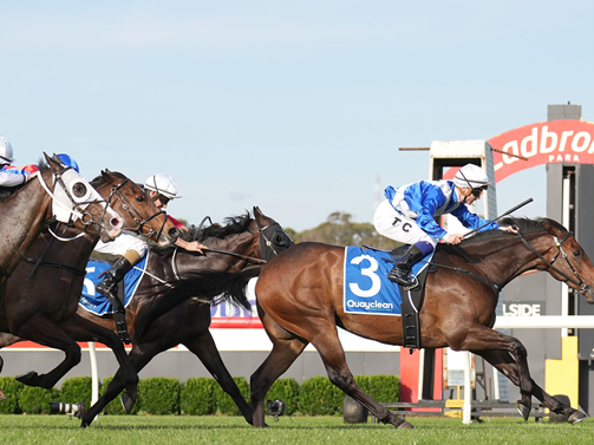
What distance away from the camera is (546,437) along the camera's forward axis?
33.2ft

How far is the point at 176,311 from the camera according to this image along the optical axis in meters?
14.4

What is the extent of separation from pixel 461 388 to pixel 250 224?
9.99 metres

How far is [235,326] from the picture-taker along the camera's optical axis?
30.7 metres

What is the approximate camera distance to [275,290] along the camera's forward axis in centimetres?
1340

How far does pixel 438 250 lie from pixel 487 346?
99cm

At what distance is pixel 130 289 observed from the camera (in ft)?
49.4

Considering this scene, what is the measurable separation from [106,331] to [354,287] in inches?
80.4

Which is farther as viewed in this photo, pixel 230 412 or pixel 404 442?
pixel 230 412

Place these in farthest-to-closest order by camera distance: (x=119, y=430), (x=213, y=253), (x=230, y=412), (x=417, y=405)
1. (x=230, y=412)
2. (x=417, y=405)
3. (x=213, y=253)
4. (x=119, y=430)

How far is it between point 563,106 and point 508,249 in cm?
1374

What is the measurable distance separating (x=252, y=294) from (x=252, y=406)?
14.6 meters

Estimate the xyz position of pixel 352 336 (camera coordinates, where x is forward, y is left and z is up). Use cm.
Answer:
(2990, -88, -181)

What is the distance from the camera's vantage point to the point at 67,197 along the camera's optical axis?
1133 centimetres

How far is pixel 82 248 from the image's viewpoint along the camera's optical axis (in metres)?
13.7

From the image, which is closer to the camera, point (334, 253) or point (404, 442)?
point (404, 442)

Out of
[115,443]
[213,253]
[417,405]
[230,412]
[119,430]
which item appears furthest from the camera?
[230,412]

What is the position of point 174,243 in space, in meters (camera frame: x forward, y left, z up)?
(12.27, 0.79, -0.14)

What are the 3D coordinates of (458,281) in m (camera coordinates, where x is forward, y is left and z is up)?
(12.94, -1.10, -0.40)

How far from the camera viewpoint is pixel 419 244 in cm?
1300

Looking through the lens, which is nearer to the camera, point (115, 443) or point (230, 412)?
point (115, 443)

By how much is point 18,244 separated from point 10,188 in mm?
986

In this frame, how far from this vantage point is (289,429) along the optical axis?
12.5m
